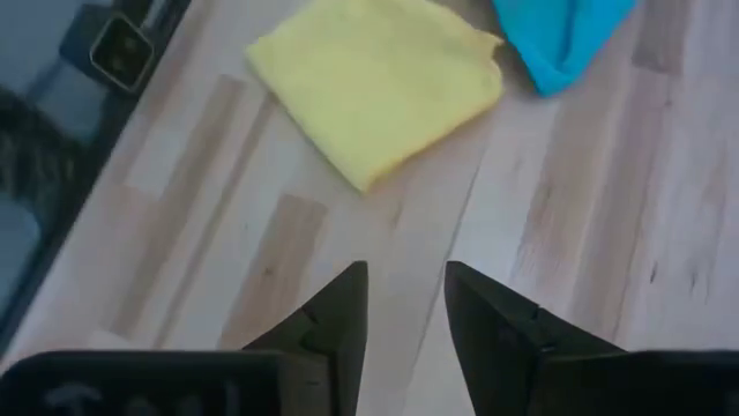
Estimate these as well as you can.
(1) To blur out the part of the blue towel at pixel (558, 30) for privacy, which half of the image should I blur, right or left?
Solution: Right
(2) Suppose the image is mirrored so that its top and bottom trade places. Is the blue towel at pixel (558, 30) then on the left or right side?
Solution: Right
